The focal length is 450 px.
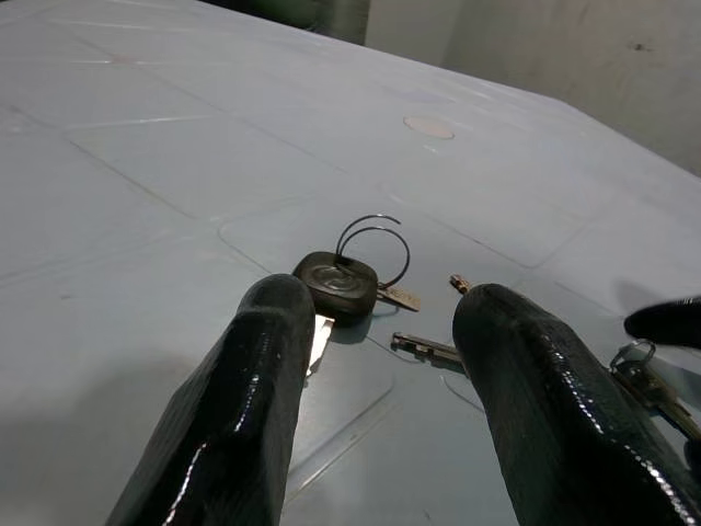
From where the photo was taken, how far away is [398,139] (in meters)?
0.37

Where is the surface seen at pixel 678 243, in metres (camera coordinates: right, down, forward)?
(0.248, -0.014, 0.346)

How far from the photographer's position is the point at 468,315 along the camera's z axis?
9.9 cm

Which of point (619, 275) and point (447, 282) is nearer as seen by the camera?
point (447, 282)

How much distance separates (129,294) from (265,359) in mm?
104

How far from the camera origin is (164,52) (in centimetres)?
39.4

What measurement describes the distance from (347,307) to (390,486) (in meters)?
0.06

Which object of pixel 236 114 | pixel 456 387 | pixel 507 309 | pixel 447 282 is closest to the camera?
pixel 507 309

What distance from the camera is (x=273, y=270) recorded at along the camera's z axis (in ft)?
0.60

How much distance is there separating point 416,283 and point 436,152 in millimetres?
198

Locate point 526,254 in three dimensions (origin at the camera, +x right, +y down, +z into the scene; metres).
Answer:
(0.097, -0.004, 0.258)

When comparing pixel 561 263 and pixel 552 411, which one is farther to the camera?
pixel 561 263

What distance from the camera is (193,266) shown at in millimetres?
170

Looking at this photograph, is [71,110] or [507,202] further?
[507,202]

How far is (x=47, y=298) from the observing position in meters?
0.14

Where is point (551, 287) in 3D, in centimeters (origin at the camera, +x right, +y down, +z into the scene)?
(10.1, 1.4, 23.4)

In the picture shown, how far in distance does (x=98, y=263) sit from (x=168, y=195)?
58 mm

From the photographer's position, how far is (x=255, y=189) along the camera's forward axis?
234 mm

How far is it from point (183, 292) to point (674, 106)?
97.7 cm

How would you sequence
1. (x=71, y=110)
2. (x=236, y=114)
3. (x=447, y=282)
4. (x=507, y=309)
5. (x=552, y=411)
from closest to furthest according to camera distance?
(x=552, y=411)
(x=507, y=309)
(x=447, y=282)
(x=71, y=110)
(x=236, y=114)

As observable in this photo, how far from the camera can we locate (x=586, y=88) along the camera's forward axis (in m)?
0.96

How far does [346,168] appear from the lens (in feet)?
0.95

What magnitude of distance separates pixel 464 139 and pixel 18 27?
1.241 feet
